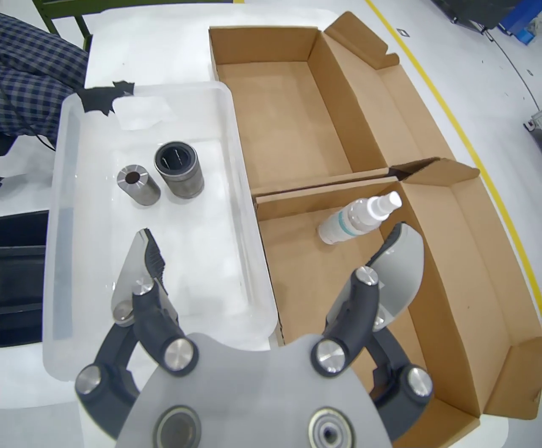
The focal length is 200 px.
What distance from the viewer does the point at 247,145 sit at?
0.346 m

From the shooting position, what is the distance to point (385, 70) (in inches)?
18.47

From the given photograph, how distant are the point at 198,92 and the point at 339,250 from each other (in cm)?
29.8

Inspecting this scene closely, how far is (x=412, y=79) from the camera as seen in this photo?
4.905ft

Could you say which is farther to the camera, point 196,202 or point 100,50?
point 100,50

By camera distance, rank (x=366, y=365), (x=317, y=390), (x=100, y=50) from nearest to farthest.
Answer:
(x=317, y=390) < (x=366, y=365) < (x=100, y=50)

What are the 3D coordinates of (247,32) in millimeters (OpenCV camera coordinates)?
(-26, -338, 350)

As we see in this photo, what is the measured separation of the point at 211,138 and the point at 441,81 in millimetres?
2326

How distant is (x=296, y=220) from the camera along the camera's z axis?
12.43 inches

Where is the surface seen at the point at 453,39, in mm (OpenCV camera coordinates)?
(2207, -2042, 1979)

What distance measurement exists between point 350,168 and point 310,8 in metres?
0.495

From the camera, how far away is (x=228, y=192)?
319mm

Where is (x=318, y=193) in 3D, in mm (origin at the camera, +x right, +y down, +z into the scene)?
(73, -31, 261)

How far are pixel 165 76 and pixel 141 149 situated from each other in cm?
17.0

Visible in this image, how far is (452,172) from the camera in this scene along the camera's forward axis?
0.311 m

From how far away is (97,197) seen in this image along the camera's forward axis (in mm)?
288

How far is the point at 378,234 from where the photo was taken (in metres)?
0.327

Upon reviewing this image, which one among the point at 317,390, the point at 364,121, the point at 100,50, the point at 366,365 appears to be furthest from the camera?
the point at 100,50

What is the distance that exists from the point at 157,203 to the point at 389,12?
301.8 centimetres

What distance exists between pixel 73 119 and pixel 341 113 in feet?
1.301

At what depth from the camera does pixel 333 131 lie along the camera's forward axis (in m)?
0.376

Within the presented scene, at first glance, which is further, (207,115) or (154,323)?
(207,115)

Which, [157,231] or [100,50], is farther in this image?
[100,50]
